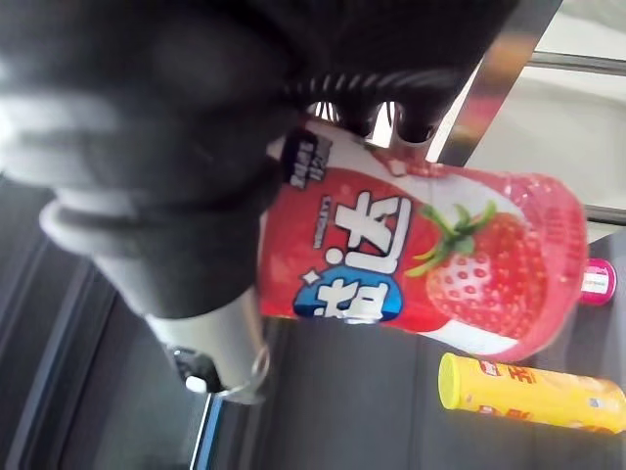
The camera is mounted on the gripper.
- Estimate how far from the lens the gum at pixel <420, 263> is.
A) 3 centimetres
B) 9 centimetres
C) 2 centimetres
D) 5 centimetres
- B
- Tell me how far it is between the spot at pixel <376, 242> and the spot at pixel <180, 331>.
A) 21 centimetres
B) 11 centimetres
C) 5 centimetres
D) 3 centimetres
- C
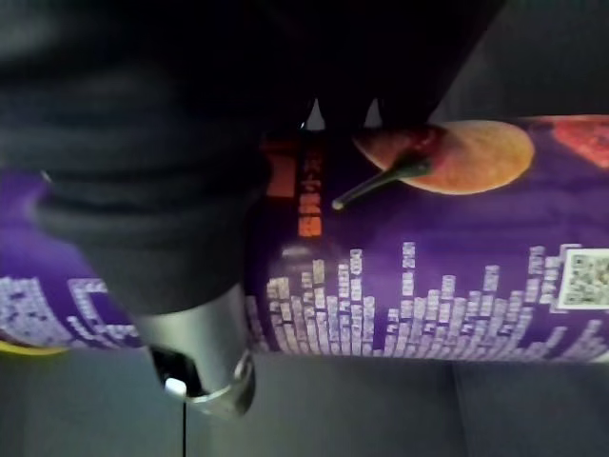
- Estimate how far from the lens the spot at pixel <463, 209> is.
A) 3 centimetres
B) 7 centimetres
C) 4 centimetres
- B
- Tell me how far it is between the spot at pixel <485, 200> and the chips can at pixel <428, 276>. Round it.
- 2 centimetres
